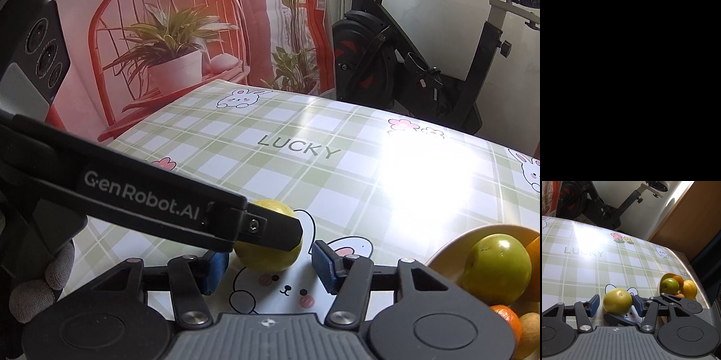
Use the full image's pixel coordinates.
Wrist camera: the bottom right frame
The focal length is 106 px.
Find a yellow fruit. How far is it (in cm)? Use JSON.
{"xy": [617, 302], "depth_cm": 14.0}
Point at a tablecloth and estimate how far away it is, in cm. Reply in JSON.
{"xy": [576, 266], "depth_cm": 19.2}
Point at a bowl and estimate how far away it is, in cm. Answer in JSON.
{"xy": [660, 281], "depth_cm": 23.2}
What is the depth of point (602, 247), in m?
0.255
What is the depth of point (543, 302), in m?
0.127
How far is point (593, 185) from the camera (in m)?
0.665
